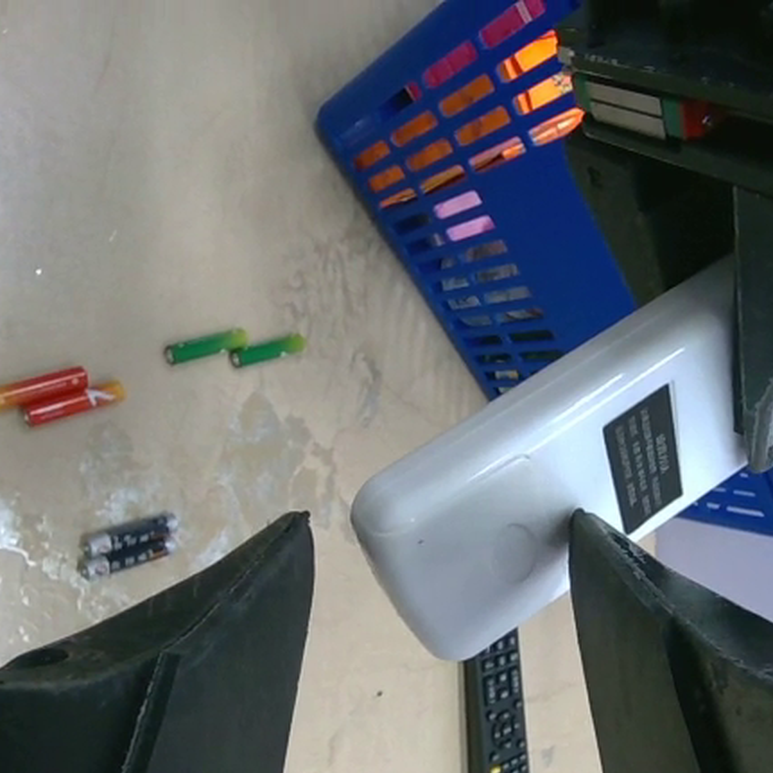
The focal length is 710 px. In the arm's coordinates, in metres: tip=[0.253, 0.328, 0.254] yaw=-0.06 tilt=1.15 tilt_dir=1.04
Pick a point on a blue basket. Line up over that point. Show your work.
Blue basket: pixel (445, 133)
Going straight down, the gripper lands at: (439, 526)
Gap right in the image ≈ 0.143 m
Gap up in the image ≈ 0.192 m
Image right, in the arm's axes = (cos(yaw), sin(yaw)) = (cos(-0.06), sin(-0.06)) = (0.998, -0.060)
Image up, in the arm's axes = (-sin(yaw), cos(yaw)) = (0.060, 0.998)
Move = gap right × image right + gap up × image up = 0.143 × (0.998, -0.060) + 0.192 × (0.060, 0.998) = (0.154, 0.183) m
New position = tip + move = (0.253, 0.328) + (0.154, 0.183) = (0.407, 0.511) m
Distance to move = √(0.154² + 0.183²) = 0.239 m
Already lined up (within 0.02 m)? 0.239 ≥ 0.02, so no
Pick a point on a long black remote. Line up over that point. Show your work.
Long black remote: pixel (494, 682)
Going straight down, the gripper lands at: (439, 526)
Gap right in the image ≈ 0.274 m
Gap up in the image ≈ -0.124 m
Image right, in the arm's axes = (cos(yaw), sin(yaw)) = (cos(-0.06), sin(-0.06)) = (0.998, -0.060)
Image up, in the arm's axes = (-sin(yaw), cos(yaw)) = (0.060, 0.998)
Move = gap right × image right + gap up × image up = 0.274 × (0.998, -0.060) + (-0.124) × (0.060, 0.998) = (0.266, -0.140) m
New position = tip + move = (0.253, 0.328) + (0.266, -0.140) = (0.519, 0.188) m
Distance to move = √(0.266² + (-0.140)²) = 0.301 m
Already lined up (within 0.02 m)? 0.301 ≥ 0.02, so no
